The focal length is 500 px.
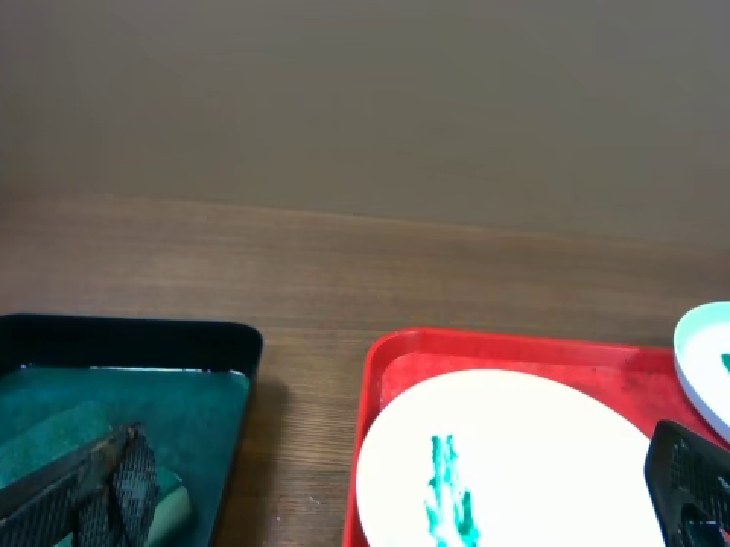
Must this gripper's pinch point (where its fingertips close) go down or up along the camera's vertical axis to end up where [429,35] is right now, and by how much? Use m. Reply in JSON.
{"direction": "up", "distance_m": 0.283}

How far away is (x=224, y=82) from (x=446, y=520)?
0.49 m

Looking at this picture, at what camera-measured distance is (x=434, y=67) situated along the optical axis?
0.53 m

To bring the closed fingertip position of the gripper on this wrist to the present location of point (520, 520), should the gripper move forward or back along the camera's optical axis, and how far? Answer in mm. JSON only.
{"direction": "forward", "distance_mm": 166}

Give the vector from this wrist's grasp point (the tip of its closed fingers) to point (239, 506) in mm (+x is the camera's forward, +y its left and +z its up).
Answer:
(172, 73, -91)

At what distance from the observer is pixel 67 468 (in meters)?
0.08

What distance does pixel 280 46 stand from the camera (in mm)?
530

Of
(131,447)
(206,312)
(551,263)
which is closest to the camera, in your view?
(131,447)

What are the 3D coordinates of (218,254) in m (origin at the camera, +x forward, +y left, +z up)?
(0.513, 0.148, 0.019)

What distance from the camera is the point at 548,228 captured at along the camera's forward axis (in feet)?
2.00

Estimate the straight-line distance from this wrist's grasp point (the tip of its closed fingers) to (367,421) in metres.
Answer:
0.22

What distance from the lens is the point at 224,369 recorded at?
355 millimetres

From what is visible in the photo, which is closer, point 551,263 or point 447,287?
point 447,287

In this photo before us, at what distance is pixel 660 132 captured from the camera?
1.770 feet

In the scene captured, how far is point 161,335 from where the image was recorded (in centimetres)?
34.3

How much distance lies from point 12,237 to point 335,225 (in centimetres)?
32.7

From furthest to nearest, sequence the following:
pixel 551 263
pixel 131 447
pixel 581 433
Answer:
pixel 551 263, pixel 581 433, pixel 131 447

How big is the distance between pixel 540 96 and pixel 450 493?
436mm

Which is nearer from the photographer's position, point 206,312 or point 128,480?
point 128,480

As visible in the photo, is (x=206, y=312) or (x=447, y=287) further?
(x=447, y=287)

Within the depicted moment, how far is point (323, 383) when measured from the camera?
1.163 ft

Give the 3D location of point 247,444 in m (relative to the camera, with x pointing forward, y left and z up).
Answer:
(0.304, 0.071, -0.104)

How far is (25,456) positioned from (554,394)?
0.997ft

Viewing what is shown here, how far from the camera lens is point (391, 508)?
10.18 inches

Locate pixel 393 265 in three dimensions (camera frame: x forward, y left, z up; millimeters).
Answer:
(514, -30, 9)

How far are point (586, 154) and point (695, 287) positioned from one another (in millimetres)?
192

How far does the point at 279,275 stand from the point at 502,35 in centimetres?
33.8
